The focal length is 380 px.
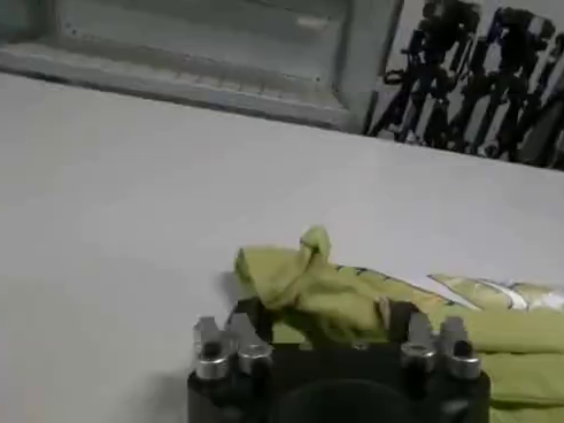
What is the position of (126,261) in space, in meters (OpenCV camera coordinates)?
(-0.099, 0.032, 0.248)

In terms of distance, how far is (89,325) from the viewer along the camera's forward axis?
0.653 feet

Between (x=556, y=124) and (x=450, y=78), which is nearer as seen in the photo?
(x=450, y=78)

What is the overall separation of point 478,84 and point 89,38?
4.037 ft

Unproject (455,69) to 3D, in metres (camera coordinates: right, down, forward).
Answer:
(0.480, -0.392, 1.021)

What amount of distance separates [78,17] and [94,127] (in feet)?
3.415

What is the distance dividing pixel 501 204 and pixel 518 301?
0.243 m

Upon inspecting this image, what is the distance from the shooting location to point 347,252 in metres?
0.302

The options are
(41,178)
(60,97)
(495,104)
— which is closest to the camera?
(41,178)

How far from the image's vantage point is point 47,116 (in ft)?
1.458

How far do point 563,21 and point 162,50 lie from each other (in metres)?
1.618

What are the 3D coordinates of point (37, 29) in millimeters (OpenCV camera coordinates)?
(-742, -553, 1195)

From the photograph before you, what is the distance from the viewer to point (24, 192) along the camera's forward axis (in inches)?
11.75

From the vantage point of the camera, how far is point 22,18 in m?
1.127

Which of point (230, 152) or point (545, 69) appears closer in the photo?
point (230, 152)

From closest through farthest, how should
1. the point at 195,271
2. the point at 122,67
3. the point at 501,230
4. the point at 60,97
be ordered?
the point at 195,271, the point at 501,230, the point at 60,97, the point at 122,67

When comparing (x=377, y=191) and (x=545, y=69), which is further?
(x=545, y=69)

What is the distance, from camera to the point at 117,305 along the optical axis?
0.215 m

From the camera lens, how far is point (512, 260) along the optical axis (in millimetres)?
338

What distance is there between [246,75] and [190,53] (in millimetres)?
235

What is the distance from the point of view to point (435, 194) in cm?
45.1

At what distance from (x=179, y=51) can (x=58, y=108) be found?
927 millimetres

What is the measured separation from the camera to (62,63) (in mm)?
947
